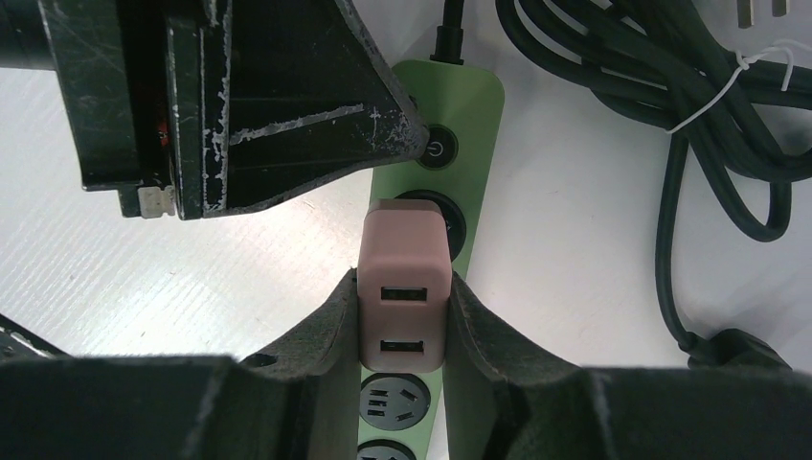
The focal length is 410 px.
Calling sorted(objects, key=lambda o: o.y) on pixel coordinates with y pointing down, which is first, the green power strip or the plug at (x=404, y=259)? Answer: the green power strip
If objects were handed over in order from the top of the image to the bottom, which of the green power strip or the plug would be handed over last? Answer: the plug
